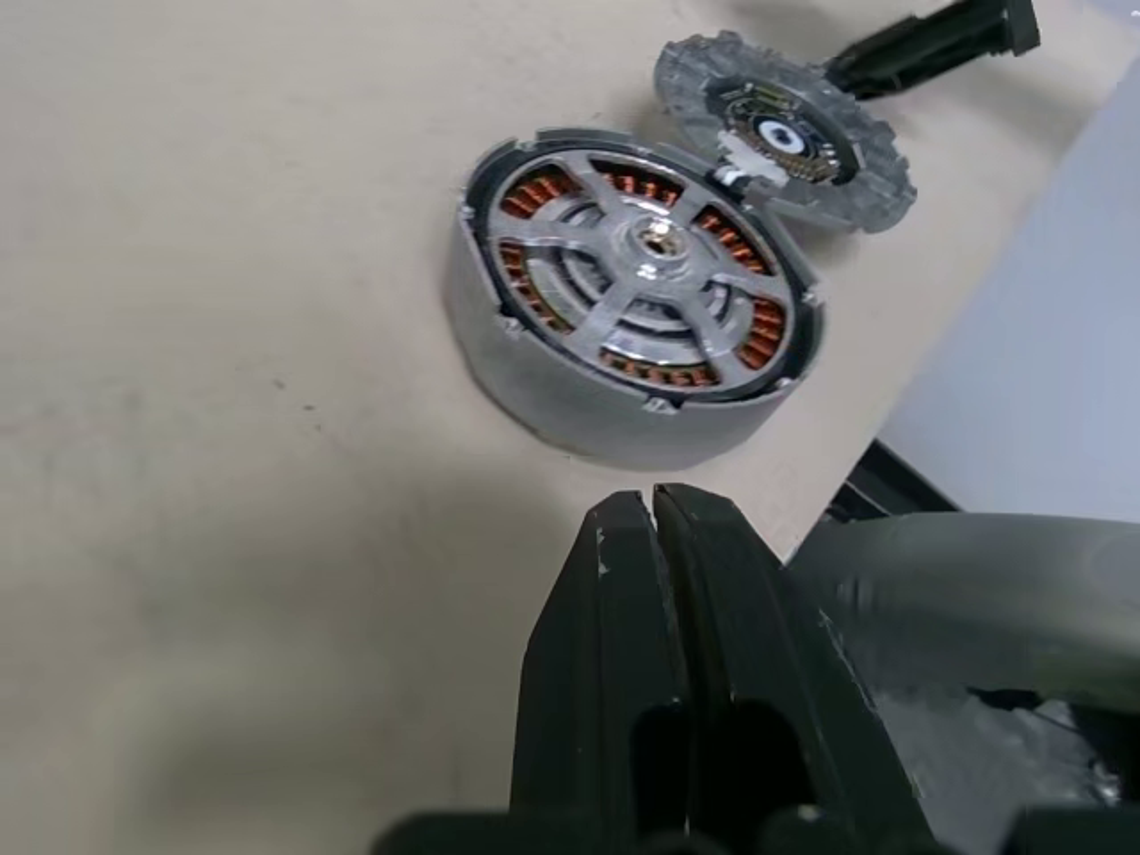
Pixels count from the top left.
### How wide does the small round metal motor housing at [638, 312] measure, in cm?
Around 8.7 cm, I'd say.

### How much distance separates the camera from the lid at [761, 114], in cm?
I'd say 22.0 cm.

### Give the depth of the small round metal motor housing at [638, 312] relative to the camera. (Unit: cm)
16.0 cm, roughly.

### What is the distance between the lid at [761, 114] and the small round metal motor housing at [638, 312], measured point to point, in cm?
About 10.5 cm apart.

